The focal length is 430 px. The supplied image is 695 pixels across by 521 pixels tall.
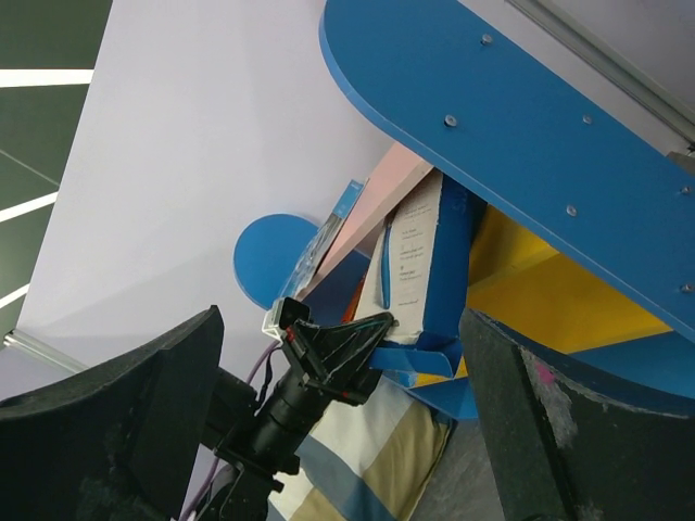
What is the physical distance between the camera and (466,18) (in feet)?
1.323

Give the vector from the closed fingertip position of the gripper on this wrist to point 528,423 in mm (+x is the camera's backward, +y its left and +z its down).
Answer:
(54, -43, 16)

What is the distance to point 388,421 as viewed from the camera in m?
0.809

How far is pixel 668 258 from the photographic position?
1.252 ft

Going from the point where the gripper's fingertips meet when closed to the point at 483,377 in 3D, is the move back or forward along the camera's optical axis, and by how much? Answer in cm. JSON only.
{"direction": "back", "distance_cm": 2.3}

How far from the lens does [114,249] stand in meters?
0.935

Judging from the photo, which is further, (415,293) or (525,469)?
(415,293)

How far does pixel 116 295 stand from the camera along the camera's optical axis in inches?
38.97

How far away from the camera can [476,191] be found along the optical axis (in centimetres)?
33.6

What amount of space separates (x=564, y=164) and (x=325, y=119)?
1.580 feet

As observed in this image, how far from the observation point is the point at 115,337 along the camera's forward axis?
1.043 meters

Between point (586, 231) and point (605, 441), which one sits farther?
point (586, 231)

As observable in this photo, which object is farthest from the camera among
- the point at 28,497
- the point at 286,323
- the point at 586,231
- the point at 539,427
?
the point at 286,323

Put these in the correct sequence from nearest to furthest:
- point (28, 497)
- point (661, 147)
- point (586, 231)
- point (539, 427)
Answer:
1. point (28, 497)
2. point (539, 427)
3. point (586, 231)
4. point (661, 147)

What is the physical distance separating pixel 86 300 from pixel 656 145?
121.0 centimetres

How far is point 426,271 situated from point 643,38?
558 mm

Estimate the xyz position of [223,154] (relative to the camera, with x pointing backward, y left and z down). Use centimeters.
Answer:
(-81.3, 23.5, -20.5)

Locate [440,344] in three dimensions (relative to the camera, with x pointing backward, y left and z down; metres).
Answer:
(-0.344, -0.077, 0.067)

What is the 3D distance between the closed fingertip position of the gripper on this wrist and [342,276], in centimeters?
67.6

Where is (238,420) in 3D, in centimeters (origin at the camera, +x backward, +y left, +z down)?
(-42.2, 10.7, 15.9)

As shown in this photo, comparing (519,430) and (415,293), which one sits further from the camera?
(415,293)

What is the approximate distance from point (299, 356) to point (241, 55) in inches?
21.88

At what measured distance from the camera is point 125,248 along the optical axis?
93.1 centimetres

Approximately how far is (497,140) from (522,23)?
0.427 m

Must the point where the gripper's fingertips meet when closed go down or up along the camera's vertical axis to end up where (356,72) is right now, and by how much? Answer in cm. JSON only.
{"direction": "up", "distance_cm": 16.6}

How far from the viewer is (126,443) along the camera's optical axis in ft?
0.280

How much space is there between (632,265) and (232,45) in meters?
0.678
